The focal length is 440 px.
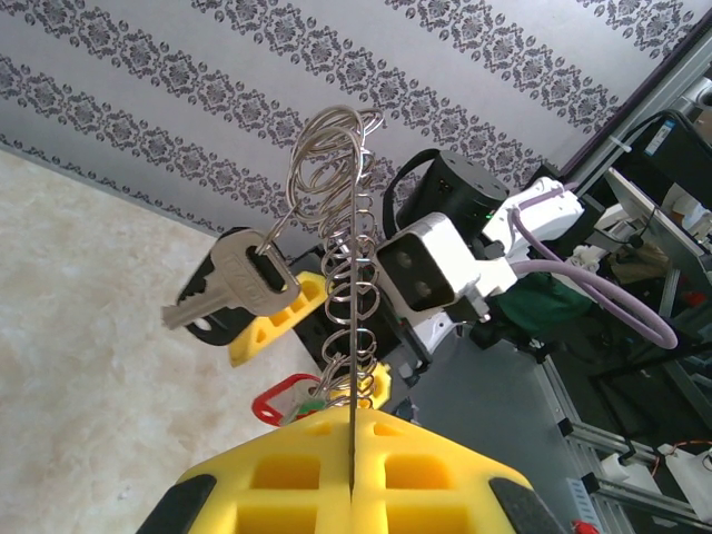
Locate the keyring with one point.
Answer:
(354, 223)

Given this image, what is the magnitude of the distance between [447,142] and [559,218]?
0.315m

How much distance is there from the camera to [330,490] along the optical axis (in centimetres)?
6.1

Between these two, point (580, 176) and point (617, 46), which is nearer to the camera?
point (617, 46)

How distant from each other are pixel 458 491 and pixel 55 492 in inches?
18.36

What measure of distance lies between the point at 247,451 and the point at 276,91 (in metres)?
0.699

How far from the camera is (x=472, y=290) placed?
0.218 meters

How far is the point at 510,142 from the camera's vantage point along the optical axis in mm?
747

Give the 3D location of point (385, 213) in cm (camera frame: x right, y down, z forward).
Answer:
(2.6, -4.1, 30.9)

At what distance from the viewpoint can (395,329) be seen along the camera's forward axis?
25.5 cm

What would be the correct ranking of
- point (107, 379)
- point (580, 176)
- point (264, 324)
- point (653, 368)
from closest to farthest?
point (264, 324) < point (107, 379) < point (580, 176) < point (653, 368)

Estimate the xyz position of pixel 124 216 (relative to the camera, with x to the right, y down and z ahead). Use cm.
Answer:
(-35.5, -8.6, 68.7)

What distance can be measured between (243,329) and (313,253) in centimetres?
6.8

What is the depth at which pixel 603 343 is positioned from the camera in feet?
11.333

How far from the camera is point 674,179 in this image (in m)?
0.761

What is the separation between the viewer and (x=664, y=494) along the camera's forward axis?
0.849 meters

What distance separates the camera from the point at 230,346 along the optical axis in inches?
8.49

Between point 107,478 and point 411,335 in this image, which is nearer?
point 411,335
